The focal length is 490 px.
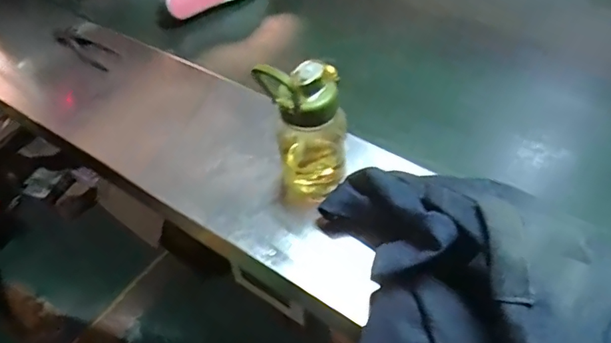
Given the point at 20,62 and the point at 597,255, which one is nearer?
the point at 597,255

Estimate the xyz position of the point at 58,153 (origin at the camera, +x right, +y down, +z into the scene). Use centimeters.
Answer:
(-80.2, -5.7, 158.1)

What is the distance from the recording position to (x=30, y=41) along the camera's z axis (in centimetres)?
139.8

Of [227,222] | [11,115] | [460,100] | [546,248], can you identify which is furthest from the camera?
[11,115]

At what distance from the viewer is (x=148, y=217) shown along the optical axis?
4.260ft

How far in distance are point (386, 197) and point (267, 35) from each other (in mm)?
627

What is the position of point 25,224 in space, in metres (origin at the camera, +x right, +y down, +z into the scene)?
(-0.901, 0.170, 1.570)

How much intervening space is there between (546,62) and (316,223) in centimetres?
55.4

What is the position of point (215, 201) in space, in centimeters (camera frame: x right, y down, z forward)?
(-12.2, 4.1, 66.6)

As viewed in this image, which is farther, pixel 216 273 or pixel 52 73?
pixel 52 73

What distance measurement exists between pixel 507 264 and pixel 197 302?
3.365ft

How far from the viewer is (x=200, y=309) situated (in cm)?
132.1

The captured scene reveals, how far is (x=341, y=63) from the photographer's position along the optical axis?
2.990 ft

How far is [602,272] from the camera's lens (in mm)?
493

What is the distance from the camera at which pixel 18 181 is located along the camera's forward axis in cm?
156.2

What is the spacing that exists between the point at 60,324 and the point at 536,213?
1249mm

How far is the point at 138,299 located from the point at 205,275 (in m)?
0.193

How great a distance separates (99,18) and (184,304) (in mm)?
742

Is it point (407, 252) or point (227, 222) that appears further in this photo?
point (227, 222)

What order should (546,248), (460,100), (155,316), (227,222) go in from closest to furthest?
1. (546,248)
2. (227,222)
3. (460,100)
4. (155,316)

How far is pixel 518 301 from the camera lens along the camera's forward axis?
44.0 centimetres

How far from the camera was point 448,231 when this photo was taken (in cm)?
48.4

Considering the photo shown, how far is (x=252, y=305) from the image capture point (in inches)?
55.23
